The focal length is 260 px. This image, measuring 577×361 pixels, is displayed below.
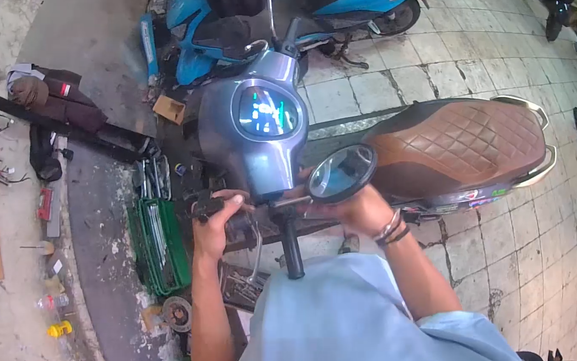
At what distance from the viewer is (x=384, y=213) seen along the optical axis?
37.9 centimetres

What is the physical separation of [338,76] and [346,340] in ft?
5.436

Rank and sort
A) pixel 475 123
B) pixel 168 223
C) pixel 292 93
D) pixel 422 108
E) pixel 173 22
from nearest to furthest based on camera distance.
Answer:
1. pixel 292 93
2. pixel 475 123
3. pixel 422 108
4. pixel 173 22
5. pixel 168 223

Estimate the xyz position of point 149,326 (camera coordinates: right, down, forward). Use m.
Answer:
(-0.898, 0.927, 1.315)

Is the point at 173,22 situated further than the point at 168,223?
No

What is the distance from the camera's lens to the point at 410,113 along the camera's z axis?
85.0 cm

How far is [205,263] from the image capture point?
40.4cm

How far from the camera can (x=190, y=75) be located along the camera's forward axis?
56.89 inches

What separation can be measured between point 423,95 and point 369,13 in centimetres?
68.5

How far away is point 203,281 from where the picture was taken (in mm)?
402

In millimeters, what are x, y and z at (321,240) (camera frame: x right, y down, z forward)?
(189, 345, 1476)

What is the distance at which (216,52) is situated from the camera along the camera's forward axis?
1.266 metres

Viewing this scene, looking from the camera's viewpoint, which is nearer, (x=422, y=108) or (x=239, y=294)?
(x=422, y=108)

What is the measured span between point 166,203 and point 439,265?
1.717m

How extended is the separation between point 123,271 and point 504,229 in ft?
8.244

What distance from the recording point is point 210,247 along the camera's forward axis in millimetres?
403

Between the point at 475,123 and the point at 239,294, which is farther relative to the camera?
the point at 239,294

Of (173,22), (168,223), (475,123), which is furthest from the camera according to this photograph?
(168,223)

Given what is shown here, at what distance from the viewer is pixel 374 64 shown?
162.3 cm

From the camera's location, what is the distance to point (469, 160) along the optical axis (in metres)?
0.696

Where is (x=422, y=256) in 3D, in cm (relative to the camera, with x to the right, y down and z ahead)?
(21.3, 12.2, 36.6)

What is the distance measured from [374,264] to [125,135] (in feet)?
5.696

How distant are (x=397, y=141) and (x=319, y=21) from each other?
2.794 ft
